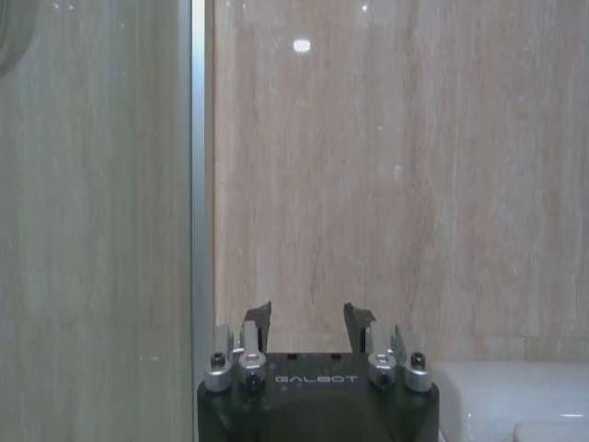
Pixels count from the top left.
Prompt: Along the viewing direction, how far away is pixel <197, 329>? A rough figure will do.
Response: 48 cm

Prompt: Along the viewing direction, how far away is pixel <388, 103>? A rough figure will do.
Response: 50 cm

Prompt: Along the viewing direction, how far away is pixel <225, 378>? A rough figure will do.
Response: 12 cm

Prompt: Along the viewing direction, how far away is pixel <374, 62>? A rough figure will do.
Response: 50 cm

Prompt: Along the viewing direction, how far away is pixel <424, 301>? A rough figure will do.
Response: 50 cm

Prompt: Along the viewing direction, how far away is pixel <452, 331>? A rough figure will do.
Response: 50 cm

Prompt: Estimate the camera's range to pixel <152, 232>. A rough figure will do.
Response: 49 cm

Prompt: What distance separates pixel <452, 331> from pixel <388, 103>? A rough figure will do.
Response: 31 cm

